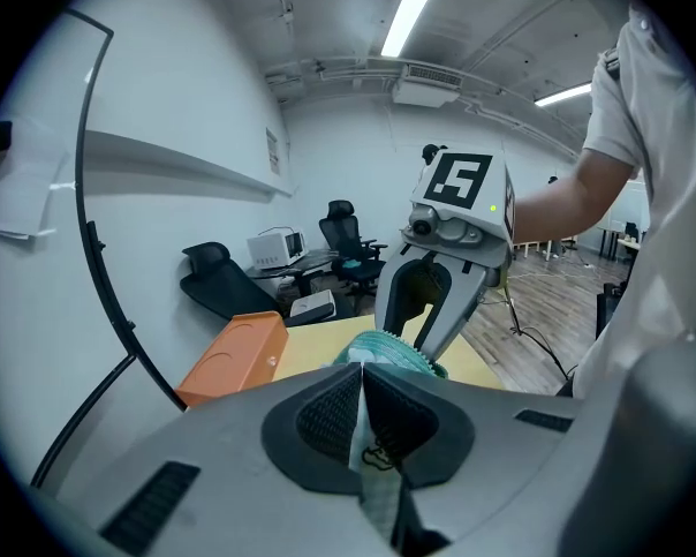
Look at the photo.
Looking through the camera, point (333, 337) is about 0.41 metres away.
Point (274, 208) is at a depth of 2.08 metres.
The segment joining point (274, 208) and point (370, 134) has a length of 1.94 metres.
